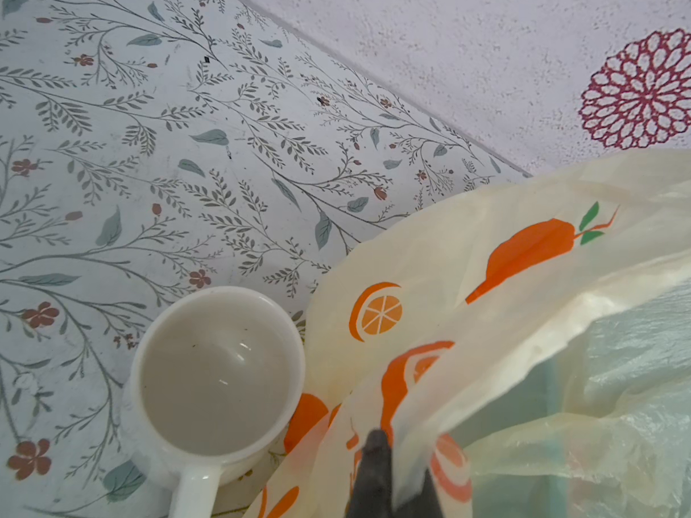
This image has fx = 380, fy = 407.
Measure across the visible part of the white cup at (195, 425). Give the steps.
Real size ≈ 6.6 cm
Opposite edges: (127, 382), (254, 462)
Size in the image = √((254 − 127)² + (462 − 382)²) = 150 px
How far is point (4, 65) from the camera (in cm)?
29.9
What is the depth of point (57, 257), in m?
0.25
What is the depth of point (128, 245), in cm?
27.8
